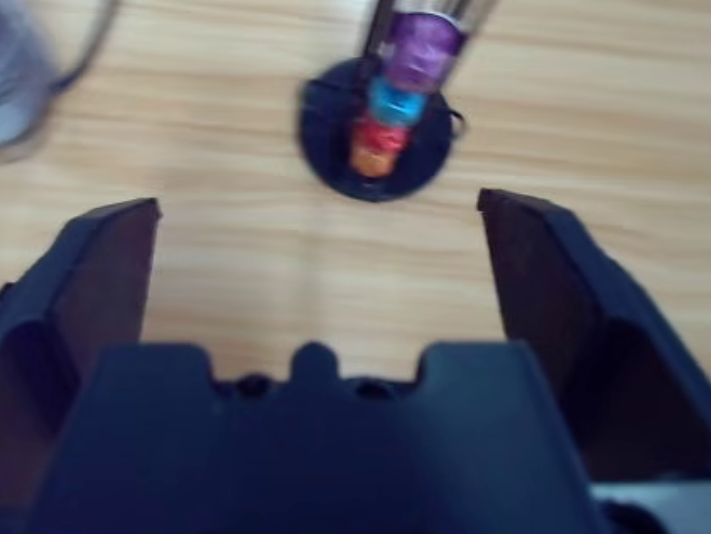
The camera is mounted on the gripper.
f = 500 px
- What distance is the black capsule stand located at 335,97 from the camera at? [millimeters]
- Approx. 345mm
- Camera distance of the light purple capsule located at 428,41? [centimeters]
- Approx. 21.3cm
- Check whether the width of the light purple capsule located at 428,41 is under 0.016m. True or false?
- False
